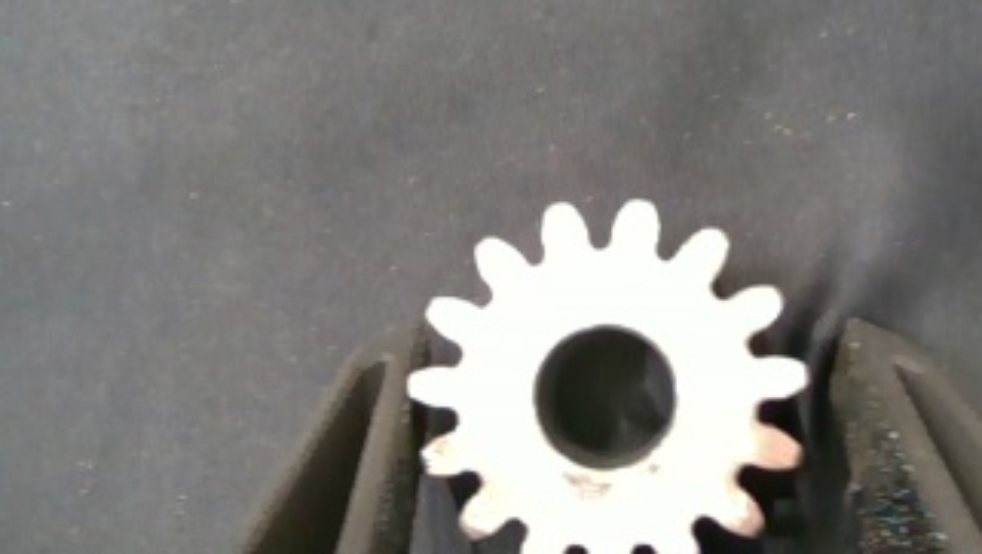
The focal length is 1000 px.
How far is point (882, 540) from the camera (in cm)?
10.1
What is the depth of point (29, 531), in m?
0.135
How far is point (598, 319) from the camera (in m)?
0.109
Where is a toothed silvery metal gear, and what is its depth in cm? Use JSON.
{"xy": [604, 390], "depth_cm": 12.1}
